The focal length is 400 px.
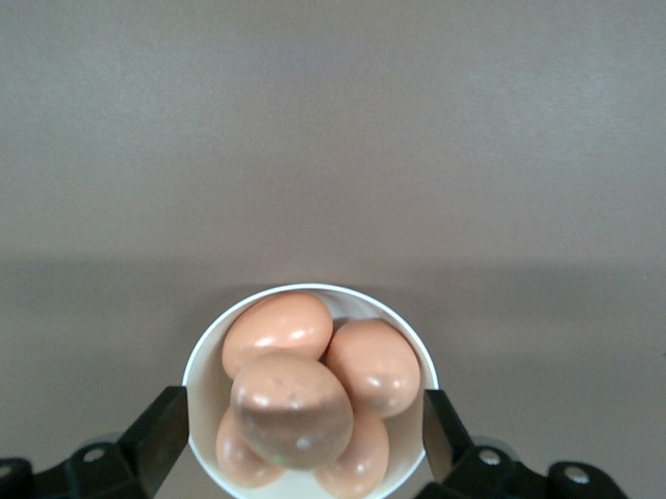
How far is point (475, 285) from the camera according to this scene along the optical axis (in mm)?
226

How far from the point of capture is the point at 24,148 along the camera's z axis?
0.209 m

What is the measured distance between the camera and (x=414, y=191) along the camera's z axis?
21.7 centimetres

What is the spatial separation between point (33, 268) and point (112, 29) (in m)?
0.134

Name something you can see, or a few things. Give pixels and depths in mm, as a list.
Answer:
- bowl (205, 352): 192 mm
- egg (291, 411): 164 mm

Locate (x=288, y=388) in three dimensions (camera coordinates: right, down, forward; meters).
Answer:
(-0.020, 0.058, 0.171)

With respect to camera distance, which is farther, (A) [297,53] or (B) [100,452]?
(A) [297,53]

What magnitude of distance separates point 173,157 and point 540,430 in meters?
0.265

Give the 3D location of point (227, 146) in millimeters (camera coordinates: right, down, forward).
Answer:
(-57, -55, 211)

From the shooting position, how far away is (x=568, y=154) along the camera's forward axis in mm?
215

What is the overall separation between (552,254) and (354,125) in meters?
0.131

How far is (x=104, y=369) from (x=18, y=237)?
87 mm

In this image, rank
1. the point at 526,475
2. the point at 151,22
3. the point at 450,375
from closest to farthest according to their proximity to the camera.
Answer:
the point at 526,475, the point at 151,22, the point at 450,375

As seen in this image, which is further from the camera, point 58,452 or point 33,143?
point 58,452

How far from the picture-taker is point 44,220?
0.216 meters

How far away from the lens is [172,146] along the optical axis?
21.0 cm

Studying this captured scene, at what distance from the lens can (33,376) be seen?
0.231 m

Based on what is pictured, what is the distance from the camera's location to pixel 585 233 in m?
0.223
